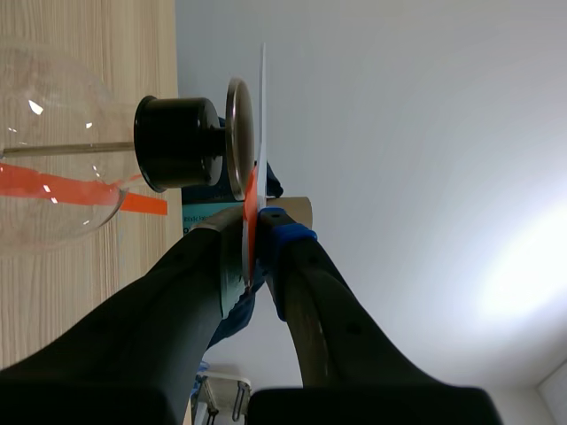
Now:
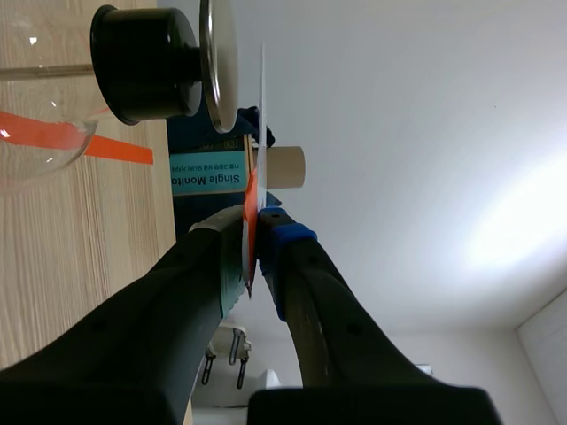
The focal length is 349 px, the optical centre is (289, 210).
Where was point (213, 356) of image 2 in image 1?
[216, 411]
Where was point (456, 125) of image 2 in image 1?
[459, 175]
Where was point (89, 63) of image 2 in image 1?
[130, 141]
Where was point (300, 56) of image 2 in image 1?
[307, 112]
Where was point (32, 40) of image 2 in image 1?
[88, 124]
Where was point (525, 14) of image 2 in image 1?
[517, 75]
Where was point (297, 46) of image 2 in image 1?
[304, 103]
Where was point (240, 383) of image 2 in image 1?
out of view
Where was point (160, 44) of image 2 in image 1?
[191, 127]
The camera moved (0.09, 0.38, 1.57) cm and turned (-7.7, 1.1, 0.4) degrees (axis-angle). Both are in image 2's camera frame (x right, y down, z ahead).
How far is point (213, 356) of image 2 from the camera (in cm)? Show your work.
Same point in image 1: (216, 411)
Lens distortion: small
Without the rotation = (216, 411) rotated by (7.7, -1.1, -0.4) degrees = (215, 354)
Shift in x = 215 - 213 = 2 px, too small to triangulate
Estimated depth: about 242.3 cm
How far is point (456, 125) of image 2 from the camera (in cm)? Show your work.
Same point in image 1: (459, 175)
Lens distortion: small
Without the rotation = (459, 175) rotated by (7.7, -1.1, -0.4) degrees = (454, 126)
Shift in x = 454 - 456 = -2 px, too small to triangulate
Estimated depth: about 114.6 cm
